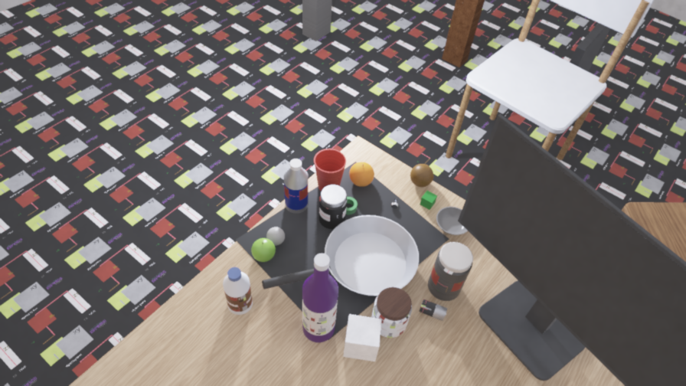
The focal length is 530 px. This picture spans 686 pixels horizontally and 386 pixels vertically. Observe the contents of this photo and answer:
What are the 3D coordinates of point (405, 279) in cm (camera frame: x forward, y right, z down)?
(132.4, 15.6, 21.8)

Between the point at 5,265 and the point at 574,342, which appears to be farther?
the point at 5,265

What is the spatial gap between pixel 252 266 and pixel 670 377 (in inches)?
36.68

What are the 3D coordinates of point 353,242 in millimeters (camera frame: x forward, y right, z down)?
(1411, 28, 132)

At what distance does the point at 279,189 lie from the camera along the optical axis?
2.297 metres

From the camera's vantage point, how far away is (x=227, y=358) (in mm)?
1198

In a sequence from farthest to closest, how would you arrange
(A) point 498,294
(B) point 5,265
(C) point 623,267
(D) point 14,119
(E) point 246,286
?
(D) point 14,119
(B) point 5,265
(A) point 498,294
(E) point 246,286
(C) point 623,267

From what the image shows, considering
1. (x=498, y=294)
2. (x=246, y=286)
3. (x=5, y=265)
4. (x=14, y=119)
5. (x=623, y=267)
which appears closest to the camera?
(x=623, y=267)

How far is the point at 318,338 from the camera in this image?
3.980ft

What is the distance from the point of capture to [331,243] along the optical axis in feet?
4.498

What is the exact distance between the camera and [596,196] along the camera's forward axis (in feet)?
3.106

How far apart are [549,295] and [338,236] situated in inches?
20.95

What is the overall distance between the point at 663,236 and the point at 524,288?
2.134 feet

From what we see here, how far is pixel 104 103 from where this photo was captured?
2.577m

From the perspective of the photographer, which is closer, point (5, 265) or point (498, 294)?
point (498, 294)

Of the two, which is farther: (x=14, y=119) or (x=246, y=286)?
(x=14, y=119)

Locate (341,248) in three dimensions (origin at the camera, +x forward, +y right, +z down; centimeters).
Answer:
(139.7, -0.5, 14.7)

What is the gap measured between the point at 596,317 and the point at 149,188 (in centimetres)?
180.7

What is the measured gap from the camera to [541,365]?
1.220 m

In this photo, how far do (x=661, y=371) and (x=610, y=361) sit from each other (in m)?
0.113

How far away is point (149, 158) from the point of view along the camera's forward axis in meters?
2.368

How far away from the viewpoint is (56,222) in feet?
6.967

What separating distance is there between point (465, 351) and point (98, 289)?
4.531 feet
